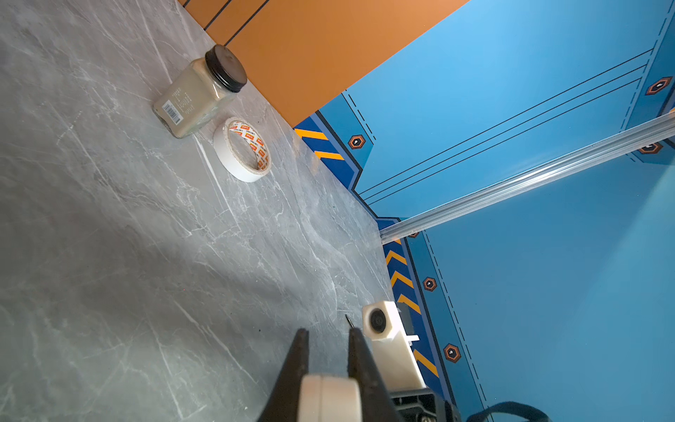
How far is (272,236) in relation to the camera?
1.216 ft

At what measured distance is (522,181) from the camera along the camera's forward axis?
780 mm

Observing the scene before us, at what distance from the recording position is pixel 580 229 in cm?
66.9

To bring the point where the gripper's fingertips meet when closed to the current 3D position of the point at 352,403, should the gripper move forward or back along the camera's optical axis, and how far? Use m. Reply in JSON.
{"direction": "back", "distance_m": 0.034}

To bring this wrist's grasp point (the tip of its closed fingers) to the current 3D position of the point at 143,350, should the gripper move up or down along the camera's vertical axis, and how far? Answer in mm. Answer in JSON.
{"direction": "down", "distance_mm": 56}

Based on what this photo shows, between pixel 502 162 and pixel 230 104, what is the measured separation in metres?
0.79

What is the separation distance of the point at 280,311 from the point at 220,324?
0.304ft

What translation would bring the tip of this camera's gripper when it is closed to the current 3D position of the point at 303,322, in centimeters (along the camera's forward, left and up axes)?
(26.4, 3.8, -11.3)

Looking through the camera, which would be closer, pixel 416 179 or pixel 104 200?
pixel 104 200

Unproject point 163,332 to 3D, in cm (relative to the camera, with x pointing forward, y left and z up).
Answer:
(20.4, 14.3, -10.1)

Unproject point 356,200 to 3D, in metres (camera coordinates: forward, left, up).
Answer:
(0.806, -0.092, 0.021)

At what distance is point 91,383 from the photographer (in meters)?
0.16

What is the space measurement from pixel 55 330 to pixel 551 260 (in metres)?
0.97

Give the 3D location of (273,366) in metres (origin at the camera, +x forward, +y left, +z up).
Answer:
(0.285, 0.067, -0.179)

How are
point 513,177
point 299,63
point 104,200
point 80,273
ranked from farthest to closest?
point 513,177 > point 299,63 > point 104,200 > point 80,273

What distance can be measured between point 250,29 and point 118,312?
1.469ft

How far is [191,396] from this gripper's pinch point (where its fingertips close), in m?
0.19

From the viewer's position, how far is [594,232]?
65.1 cm

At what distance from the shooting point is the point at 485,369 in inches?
25.65

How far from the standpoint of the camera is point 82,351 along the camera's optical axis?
160 mm

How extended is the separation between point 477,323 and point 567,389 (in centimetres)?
20.5

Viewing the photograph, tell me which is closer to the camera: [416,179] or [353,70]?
[353,70]

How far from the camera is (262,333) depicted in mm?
288

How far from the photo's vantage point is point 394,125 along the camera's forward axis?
60.7cm

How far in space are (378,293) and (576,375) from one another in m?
0.48

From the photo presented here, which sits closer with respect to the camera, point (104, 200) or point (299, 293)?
point (104, 200)

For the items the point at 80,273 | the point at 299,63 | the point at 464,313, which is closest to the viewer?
the point at 80,273
